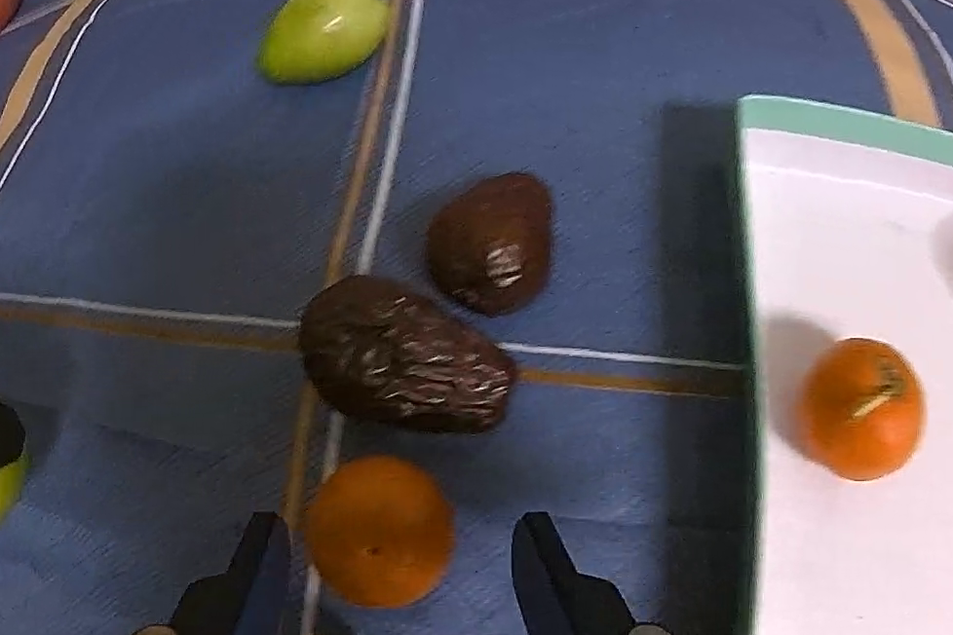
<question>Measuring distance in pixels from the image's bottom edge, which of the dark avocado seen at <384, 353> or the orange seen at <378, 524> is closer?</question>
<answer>the orange</answer>
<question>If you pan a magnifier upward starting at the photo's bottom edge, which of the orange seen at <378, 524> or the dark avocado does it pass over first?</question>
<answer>the orange</answer>
